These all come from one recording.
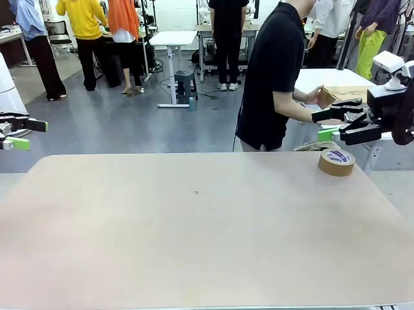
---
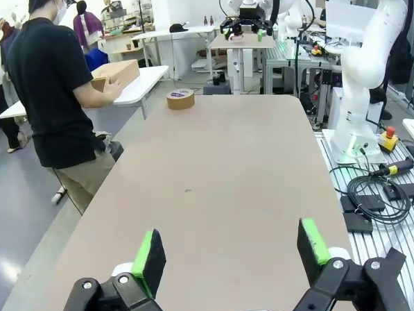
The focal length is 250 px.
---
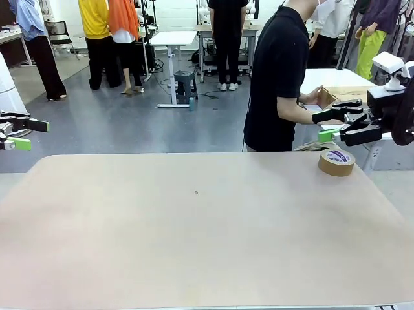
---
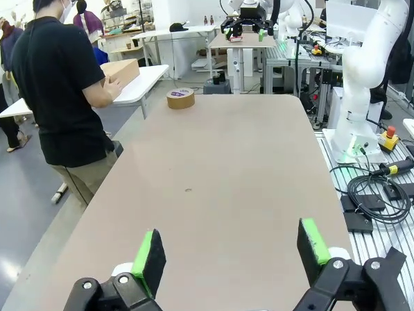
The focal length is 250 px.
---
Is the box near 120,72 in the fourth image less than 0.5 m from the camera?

Nope.

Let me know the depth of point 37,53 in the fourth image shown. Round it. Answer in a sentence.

It's about 0.6 m away.

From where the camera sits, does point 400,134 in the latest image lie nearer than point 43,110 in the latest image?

Nope.

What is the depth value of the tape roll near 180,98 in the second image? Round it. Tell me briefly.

Somewhere near 1.0 m.

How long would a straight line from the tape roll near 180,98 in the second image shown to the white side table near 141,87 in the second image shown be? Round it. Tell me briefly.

Roughly 0.4 m in a straight line.

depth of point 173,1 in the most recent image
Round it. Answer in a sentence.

That's 3.5 m.

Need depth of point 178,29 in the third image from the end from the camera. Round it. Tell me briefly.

Close to 3.1 m.

